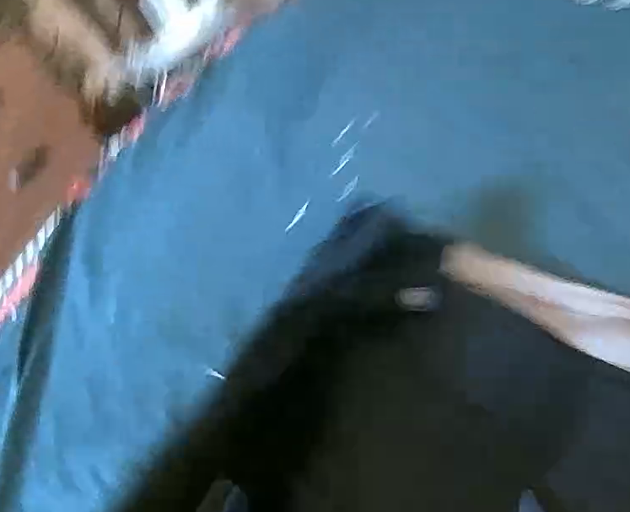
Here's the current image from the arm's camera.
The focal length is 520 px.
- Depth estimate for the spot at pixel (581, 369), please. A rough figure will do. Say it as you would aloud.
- twenty-four centimetres
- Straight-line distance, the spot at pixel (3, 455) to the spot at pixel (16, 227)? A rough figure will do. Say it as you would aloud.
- ninety centimetres
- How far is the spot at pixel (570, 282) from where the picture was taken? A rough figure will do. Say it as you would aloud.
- twenty-eight centimetres
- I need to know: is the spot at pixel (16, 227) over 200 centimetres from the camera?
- no
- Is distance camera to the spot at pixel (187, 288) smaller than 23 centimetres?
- no
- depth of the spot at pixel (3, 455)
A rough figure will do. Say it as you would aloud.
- forty-one centimetres
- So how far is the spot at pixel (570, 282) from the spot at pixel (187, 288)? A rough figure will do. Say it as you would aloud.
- twenty-nine centimetres
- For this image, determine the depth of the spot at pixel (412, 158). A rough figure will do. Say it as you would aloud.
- forty-one centimetres
